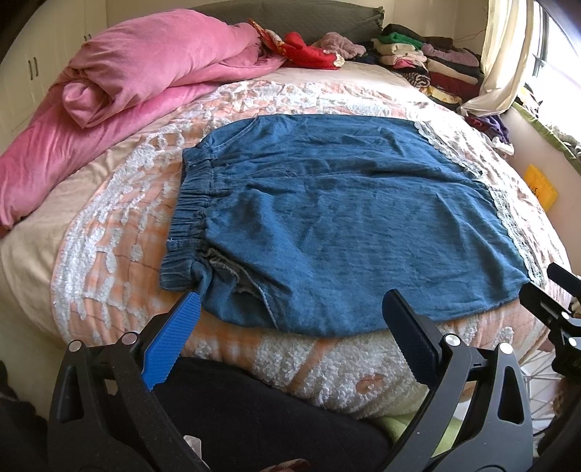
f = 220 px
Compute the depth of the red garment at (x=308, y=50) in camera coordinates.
795 millimeters
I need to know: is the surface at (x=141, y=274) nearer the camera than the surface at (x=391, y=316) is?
no
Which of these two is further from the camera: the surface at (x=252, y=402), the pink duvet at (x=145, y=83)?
the pink duvet at (x=145, y=83)
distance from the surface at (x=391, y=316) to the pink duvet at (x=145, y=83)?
499 millimeters
